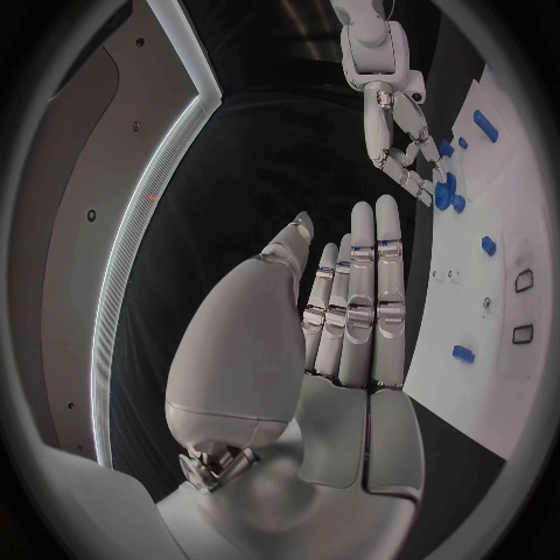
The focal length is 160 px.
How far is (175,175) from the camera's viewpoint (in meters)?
0.95

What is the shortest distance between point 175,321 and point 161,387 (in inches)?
12.17

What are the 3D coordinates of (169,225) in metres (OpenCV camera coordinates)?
(-0.703, -0.273, 0.824)

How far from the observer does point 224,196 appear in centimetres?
73.9

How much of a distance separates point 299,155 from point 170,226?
80.9cm

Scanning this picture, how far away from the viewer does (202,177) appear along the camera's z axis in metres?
0.83

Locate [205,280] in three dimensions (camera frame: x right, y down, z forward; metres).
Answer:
(-0.344, 0.001, 0.667)

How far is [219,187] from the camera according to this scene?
0.77 metres

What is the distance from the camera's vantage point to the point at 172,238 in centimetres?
79.0

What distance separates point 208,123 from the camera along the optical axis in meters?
1.01

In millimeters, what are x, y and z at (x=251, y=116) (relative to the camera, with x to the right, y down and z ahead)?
(-213, -899, 855)

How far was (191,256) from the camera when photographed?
2.352ft

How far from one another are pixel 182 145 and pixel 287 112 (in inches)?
34.51

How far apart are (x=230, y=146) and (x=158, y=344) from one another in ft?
3.32

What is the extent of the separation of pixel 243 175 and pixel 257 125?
0.36m

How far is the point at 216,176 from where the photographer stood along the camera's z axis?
0.79 meters

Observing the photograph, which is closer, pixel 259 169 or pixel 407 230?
pixel 407 230

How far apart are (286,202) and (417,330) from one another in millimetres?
591

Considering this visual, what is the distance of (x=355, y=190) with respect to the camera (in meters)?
0.59
